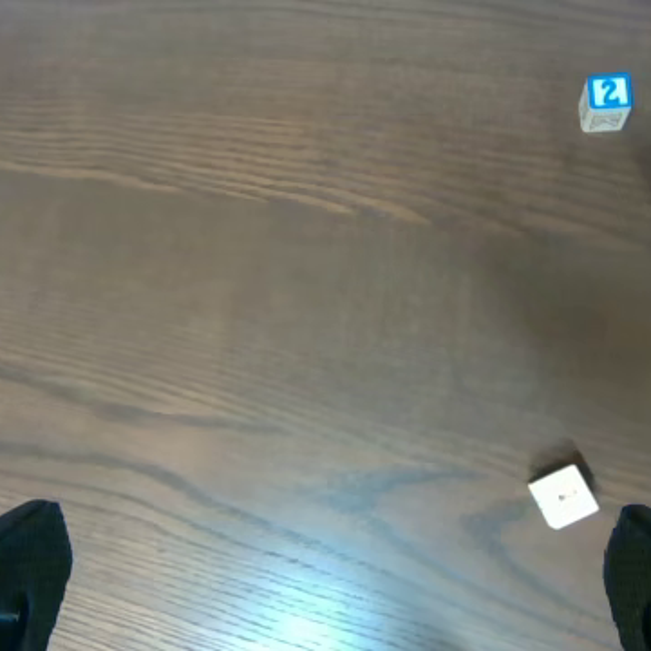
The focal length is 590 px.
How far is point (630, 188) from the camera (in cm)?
44.1
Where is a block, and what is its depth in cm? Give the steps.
Pixel: (606, 98)
Edge pixels: (605, 75), (605, 131)
Apparent size = 131 - 75 = 56 px
Actual size ~ 4.0 cm
Depth = focal length * actual size / apparent size = 590 * 4.0 / 56 = 42.1 cm
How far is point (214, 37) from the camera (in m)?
0.559
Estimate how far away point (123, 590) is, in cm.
43.7
